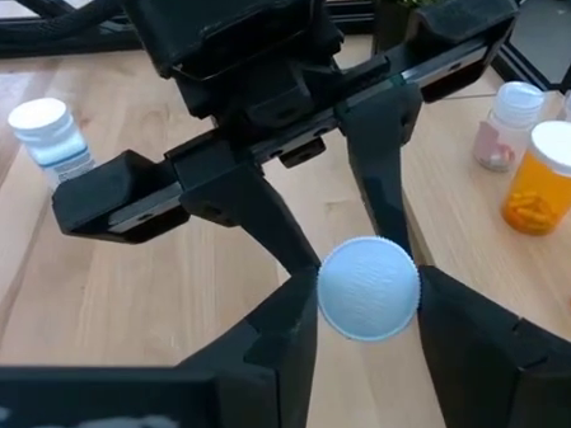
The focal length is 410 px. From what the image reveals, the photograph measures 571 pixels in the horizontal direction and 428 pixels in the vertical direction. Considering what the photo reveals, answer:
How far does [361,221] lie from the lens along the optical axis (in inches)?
13.43

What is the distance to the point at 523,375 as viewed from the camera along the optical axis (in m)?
0.054

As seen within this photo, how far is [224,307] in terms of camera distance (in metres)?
0.297

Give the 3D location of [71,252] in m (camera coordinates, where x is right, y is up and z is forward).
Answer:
(-0.165, -0.030, 0.337)

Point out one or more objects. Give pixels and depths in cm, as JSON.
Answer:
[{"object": "white cap", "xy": [369, 286], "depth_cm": 10.2}]

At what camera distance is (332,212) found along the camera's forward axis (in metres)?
0.350

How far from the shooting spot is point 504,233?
0.269 meters

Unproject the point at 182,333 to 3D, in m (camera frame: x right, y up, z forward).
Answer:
(-0.069, -0.081, 0.287)

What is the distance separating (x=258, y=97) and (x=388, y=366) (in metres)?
0.199

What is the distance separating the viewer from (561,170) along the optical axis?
0.727ft

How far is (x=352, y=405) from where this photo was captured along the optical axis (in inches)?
9.76

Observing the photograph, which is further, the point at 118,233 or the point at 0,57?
the point at 0,57

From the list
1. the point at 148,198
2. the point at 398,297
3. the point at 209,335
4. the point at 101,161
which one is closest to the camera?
the point at 398,297

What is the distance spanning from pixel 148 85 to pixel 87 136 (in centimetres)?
10.2

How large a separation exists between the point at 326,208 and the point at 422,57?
206 mm

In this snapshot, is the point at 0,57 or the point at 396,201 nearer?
the point at 396,201

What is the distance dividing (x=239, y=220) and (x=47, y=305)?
0.732 ft

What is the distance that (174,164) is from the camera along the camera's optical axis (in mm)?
156
